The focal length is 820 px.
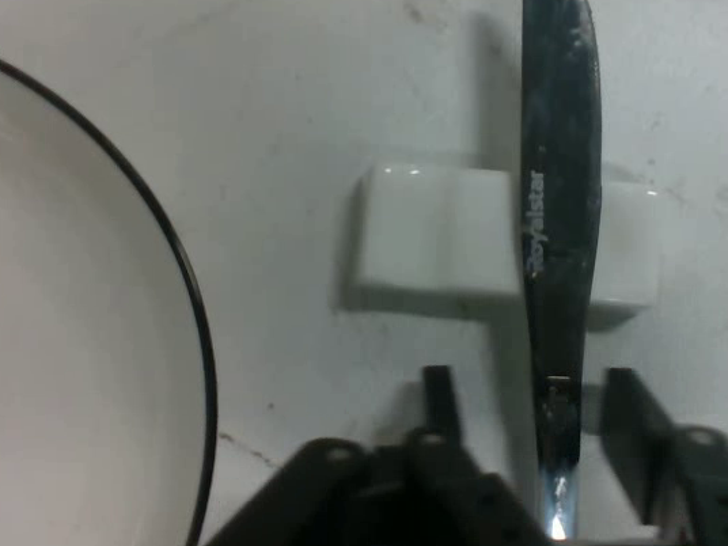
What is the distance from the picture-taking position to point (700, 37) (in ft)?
0.690

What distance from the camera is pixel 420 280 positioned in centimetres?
19.1

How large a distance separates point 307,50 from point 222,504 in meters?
0.115

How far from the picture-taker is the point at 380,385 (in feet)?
0.669

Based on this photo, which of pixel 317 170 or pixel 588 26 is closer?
pixel 588 26

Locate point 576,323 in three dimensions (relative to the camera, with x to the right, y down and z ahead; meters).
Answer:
(0.049, 0.012, 0.188)

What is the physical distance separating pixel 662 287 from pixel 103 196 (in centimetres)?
14.0

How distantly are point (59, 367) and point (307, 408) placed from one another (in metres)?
0.060

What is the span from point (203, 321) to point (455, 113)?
0.083m

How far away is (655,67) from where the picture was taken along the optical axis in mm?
210

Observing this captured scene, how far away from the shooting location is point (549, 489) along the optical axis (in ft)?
0.634

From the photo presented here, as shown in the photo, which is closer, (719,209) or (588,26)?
(588,26)

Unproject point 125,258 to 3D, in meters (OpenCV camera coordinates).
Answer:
(-0.058, -0.004, 0.204)

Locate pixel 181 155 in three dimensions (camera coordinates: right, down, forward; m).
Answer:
(-0.046, -0.030, 0.209)

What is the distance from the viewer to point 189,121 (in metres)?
0.210

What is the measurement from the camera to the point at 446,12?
0.212 metres

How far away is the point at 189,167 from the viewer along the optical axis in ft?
0.686

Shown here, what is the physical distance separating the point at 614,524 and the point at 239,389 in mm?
97

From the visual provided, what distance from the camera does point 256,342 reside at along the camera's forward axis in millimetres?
205

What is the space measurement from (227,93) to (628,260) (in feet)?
0.353
